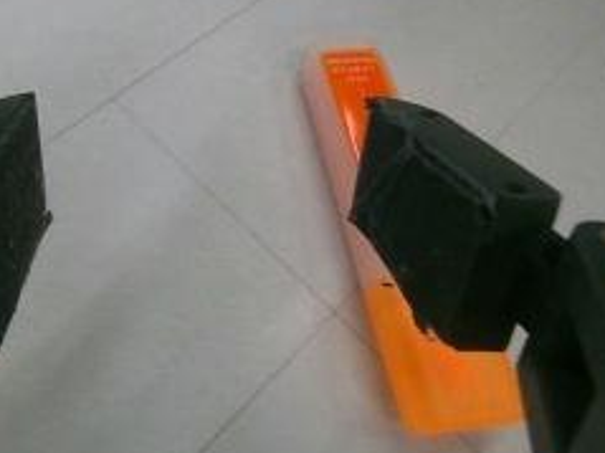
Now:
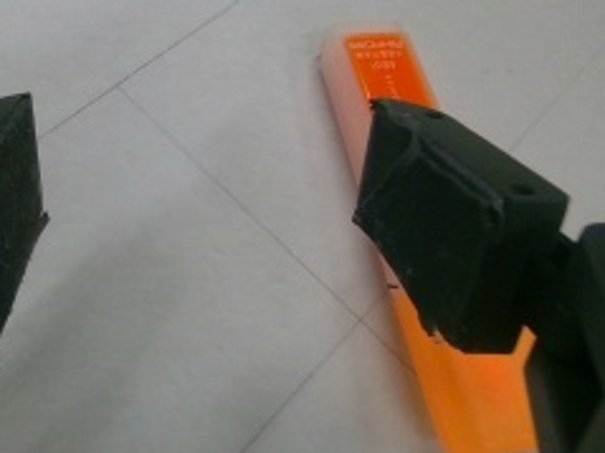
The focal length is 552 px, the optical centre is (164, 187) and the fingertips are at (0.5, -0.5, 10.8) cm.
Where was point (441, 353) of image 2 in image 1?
[417, 343]
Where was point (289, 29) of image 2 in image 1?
[273, 46]
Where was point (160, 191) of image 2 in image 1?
[152, 194]
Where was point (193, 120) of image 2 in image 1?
[183, 129]
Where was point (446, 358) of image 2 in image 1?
[410, 343]
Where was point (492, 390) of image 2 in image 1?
[447, 370]
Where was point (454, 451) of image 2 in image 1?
[415, 430]
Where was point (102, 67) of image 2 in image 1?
[100, 81]
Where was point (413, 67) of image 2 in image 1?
[385, 81]
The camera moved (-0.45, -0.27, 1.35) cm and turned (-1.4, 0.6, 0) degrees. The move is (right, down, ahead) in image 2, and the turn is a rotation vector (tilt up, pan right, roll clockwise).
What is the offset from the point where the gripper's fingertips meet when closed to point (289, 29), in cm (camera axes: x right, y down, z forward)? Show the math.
In image 1: (273, 46)
Lens distortion: small
Without the rotation = (273, 46) rotated by (1.4, -0.6, 0) degrees = (268, 32)
Disparity in x = 268 - 289 = -21 px
Pixels from centre = 268 - 164 = 104 px
Depth = (focal length * move right - pixels from centre * move ahead) / disparity = (552 * (-0.45) - 104 * 1.35) / (-21) = (-248.4 - 140.4) / (-21) = -388.8 / (-21) = 18.5 cm
Right of the camera = (x - centre x) * depth / focal length = (289 - 164) * 18.5 / 552 = 4.2 cm
Down from the camera = (y - centre y) * depth / focal length = (29 - 187) * 18.5 / 552 = -5.3 cm
From the fingertips = (right, down, depth) - fingertips = (4.2, -5.3, 18.5) - (0.5, -0.5, 10.8) = (3.7, -4.8, 7.7) cm
Between the fingers? no
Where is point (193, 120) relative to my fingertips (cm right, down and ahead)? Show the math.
In image 1: (183, 129)
Lens distortion: small
Without the rotation = (183, 129) rotated by (1.4, -0.6, 0) degrees = (177, 115)
Disparity in x = 177 - 193 = -16 px
Pixels from centre = 177 - 164 = 13 px
Depth = (focal length * move right - pixels from centre * move ahead) / disparity = (552 * (-0.45) - 13 * 1.35) / (-16) = (-248.4 - 17.55) / (-16) = -265.95 / (-16) = 16.6 cm
Right of the camera = (x - centre x) * depth / focal length = (193 - 164) * 16.6 / 552 = 0.9 cm
Down from the camera = (y - centre y) * depth / focal length = (120 - 187) * 16.6 / 552 = -2.0 cm
From the fingertips = (right, down, depth) - fingertips = (0.9, -2.0, 16.6) - (0.5, -0.5, 10.8) = (0.4, -1.5, 5.8) cm
Between the fingers? no
